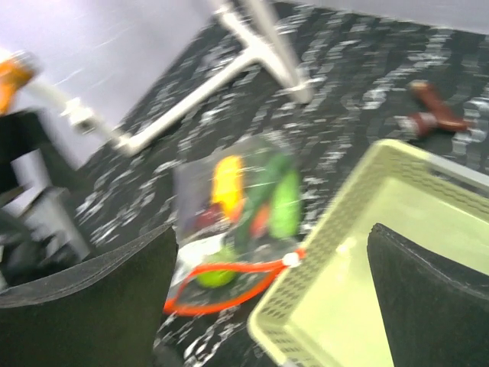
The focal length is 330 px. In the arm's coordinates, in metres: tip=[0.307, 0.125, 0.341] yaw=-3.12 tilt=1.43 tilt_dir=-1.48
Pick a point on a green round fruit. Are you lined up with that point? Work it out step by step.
Green round fruit: pixel (213, 279)
Going straight down, the gripper lands at: (375, 326)
Error right in the image ≈ -0.209 m
Error up in the image ≈ 0.070 m
Image right, in the arm's axes = (cos(yaw), sin(yaw)) = (cos(-3.12), sin(-3.12)) = (-1.000, -0.022)
Image up, in the arm's axes = (-sin(yaw), cos(yaw)) = (0.022, -1.000)
Move = error right * image right + error up * image up = -0.209 * (-1.000, -0.022) + 0.070 * (0.022, -1.000) = (0.211, -0.065) m
New position = tip + move = (0.307, 0.125) + (0.211, -0.065) = (0.518, 0.060) m
Length of the move = sqrt(0.211^2 + (-0.065)^2) = 0.221 m
Lined up (within 0.02 m)? 0.221 >= 0.02, so no
